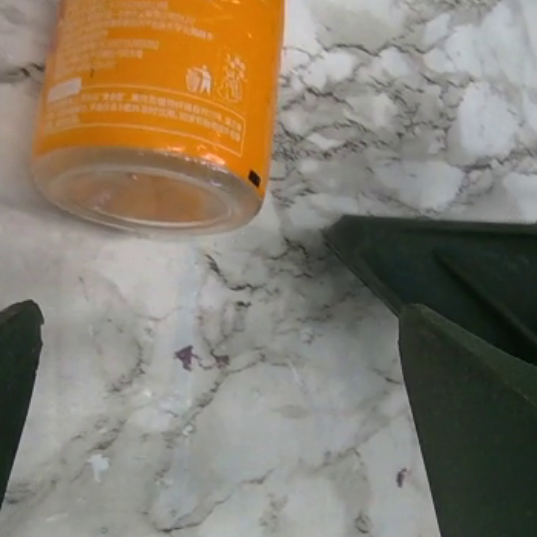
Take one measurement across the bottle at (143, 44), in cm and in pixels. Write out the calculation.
Real size: about 5.9 cm
Edge pixels: (55, 35), (280, 58)
Apparent size = sqrt((280 - 55)^2 + (58 - 35)^2) = 226 px
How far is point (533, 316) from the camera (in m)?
0.197
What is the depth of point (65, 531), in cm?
18.9
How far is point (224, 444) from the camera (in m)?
0.229
